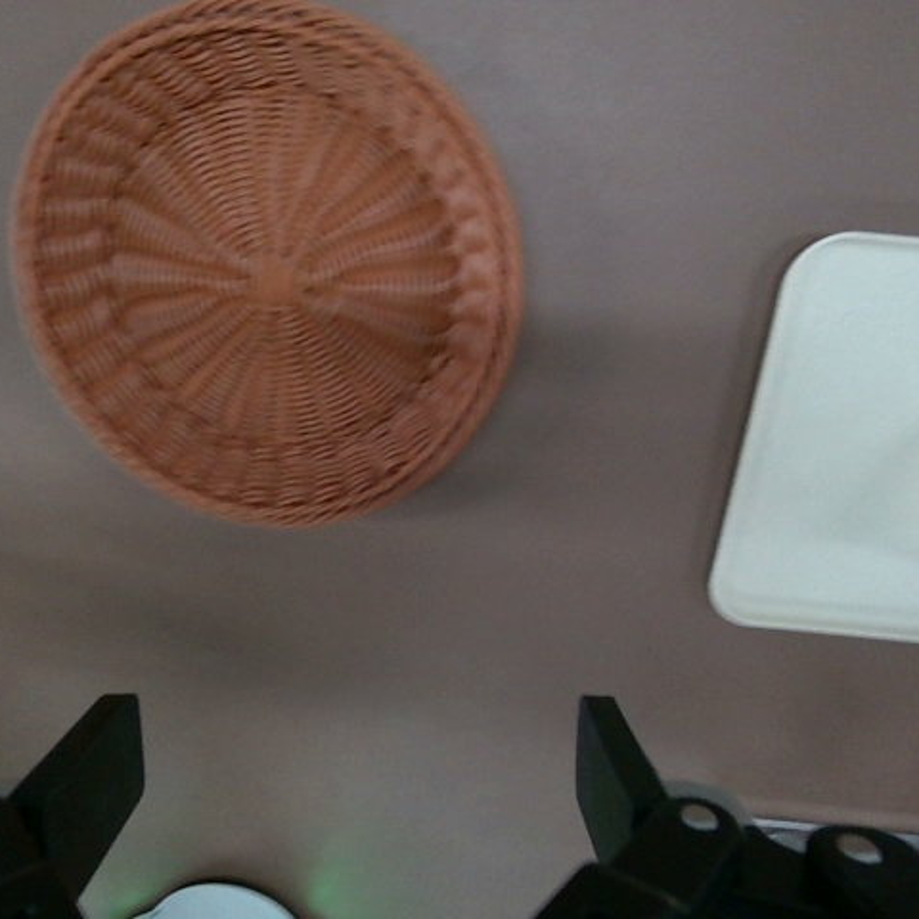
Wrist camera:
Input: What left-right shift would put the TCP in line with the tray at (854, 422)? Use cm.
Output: right 29.3
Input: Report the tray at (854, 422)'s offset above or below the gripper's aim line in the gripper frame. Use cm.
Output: up 3.0
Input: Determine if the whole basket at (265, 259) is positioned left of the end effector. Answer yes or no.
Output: yes
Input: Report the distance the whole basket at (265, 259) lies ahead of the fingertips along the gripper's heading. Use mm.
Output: 321
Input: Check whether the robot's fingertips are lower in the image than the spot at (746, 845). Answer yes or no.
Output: no
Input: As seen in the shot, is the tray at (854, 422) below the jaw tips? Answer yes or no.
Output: no
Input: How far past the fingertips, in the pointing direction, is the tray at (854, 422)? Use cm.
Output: 31.9
